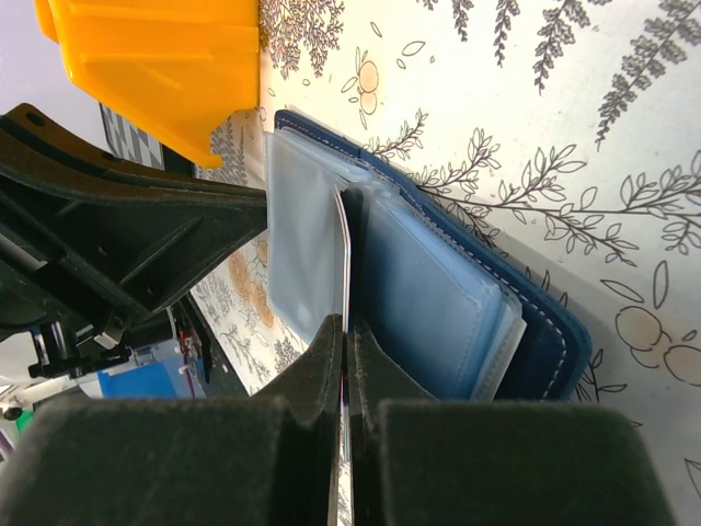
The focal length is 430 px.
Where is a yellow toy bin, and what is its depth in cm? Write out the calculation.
Position in the image: (173, 65)
Edge pixels: (75, 83), (257, 83)
Size in pixels = 257 - 75 = 182 px
True size ≈ 7.5 cm
Depth = focal length × true size / size in pixels = 430 × 7.5 / 182 = 17.7 cm
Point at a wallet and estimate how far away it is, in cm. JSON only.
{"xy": [362, 243], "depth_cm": 14.3}
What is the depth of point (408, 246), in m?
0.12
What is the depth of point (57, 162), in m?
0.18
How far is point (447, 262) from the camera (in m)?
0.11
